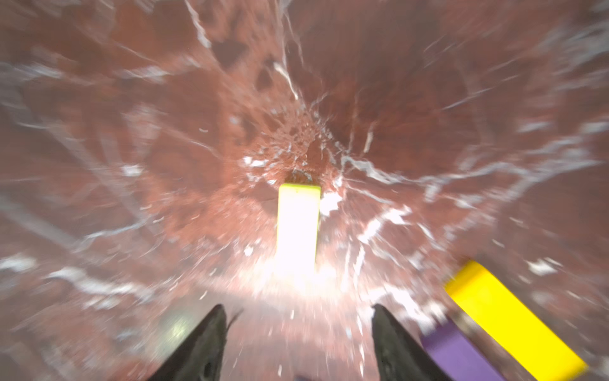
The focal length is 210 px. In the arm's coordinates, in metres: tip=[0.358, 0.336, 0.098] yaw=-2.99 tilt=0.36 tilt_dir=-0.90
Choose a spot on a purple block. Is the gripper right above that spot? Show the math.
Purple block: at (455, 355)
Spot straight below the gripper: (315, 249)
Gap right in the picture ~ 0.106 m
Gap up in the picture ~ -0.071 m
Picture right, in the arm's axes = (cos(yaw), sin(yaw)) = (cos(-2.99), sin(-2.99)) = (-0.989, -0.151)
Picture up, in the arm's axes = (-sin(yaw), cos(yaw)) = (0.151, -0.989)
Move = gap right * picture right + gap up * picture up = 0.106 * (-0.989, -0.151) + (-0.071) * (0.151, -0.989) = (-0.116, 0.054) m
Target = tip + move = (0.358, 0.336) + (-0.116, 0.054) = (0.242, 0.390) m
Length of the move = sqrt((-0.116)**2 + 0.054**2) = 0.128 m
Lined up (within 0.02 m)? 0.128 >= 0.02, so no
